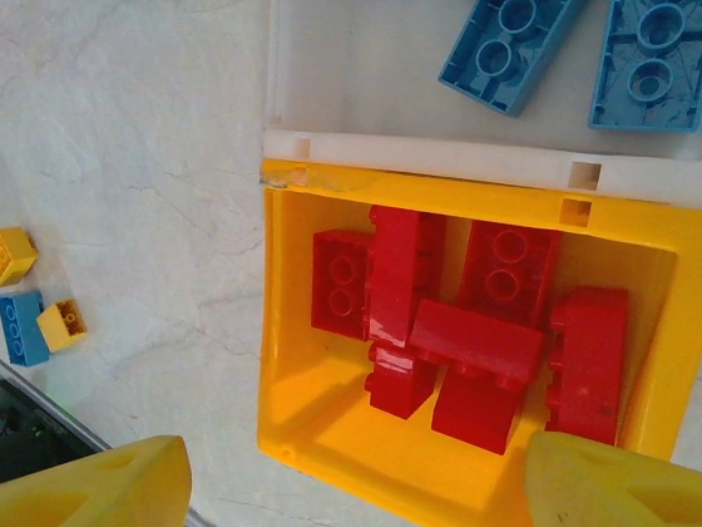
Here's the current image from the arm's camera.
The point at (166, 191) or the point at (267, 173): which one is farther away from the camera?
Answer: The point at (166, 191).
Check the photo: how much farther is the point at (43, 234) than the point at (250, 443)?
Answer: 88mm.
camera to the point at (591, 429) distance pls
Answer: 177mm.
